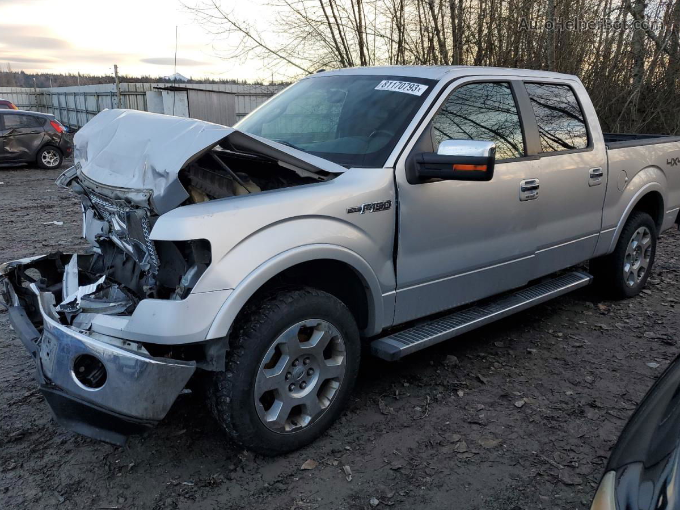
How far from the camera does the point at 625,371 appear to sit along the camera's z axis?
4.13 metres

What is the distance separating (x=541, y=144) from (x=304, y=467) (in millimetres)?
2758

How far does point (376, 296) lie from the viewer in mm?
3275

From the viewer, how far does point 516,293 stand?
14.2 ft

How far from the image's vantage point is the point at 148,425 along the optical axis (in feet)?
8.52

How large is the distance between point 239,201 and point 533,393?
7.52ft

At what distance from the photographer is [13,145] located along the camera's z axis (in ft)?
48.9

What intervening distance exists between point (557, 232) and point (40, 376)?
352 cm

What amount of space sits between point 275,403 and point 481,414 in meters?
1.31

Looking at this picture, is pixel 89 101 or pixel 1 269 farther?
pixel 89 101

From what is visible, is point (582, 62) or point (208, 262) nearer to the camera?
point (208, 262)

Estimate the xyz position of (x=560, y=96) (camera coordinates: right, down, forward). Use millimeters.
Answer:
(1722, -1243, 4642)

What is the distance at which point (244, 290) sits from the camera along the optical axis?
8.79 feet

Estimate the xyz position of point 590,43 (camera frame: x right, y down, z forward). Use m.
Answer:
(4.41, -3.71, 10.43)

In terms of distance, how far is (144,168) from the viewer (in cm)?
278

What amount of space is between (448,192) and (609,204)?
84.7 inches

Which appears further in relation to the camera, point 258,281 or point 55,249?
point 55,249

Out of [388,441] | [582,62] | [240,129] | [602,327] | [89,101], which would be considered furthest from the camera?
[89,101]

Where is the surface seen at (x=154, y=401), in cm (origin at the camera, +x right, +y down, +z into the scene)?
(-79, 63, 254)

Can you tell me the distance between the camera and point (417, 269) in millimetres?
3451

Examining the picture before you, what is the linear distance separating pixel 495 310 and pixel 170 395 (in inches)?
89.2

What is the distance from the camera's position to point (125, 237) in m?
3.08

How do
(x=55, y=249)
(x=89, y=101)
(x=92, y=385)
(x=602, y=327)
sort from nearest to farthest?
(x=92, y=385) < (x=602, y=327) < (x=55, y=249) < (x=89, y=101)
